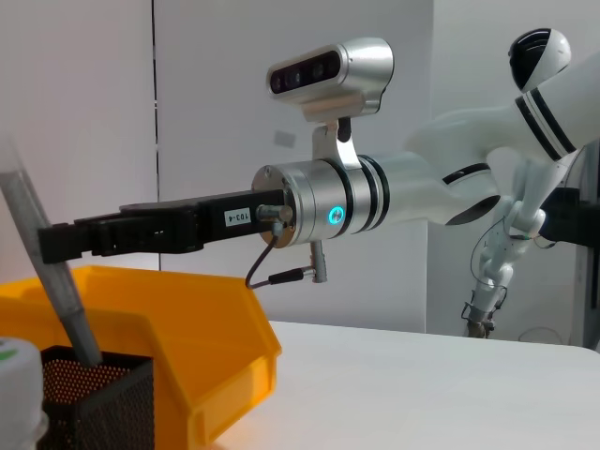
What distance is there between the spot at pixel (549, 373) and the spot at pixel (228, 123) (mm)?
About 531mm apart.

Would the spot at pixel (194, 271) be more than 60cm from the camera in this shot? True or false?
true

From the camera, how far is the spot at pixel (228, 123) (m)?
Looks like 0.840m.

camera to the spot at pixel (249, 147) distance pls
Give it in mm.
838mm.

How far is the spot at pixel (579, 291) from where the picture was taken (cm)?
It's 188.7cm away.

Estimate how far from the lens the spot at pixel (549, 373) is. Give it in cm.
About 60.3cm.

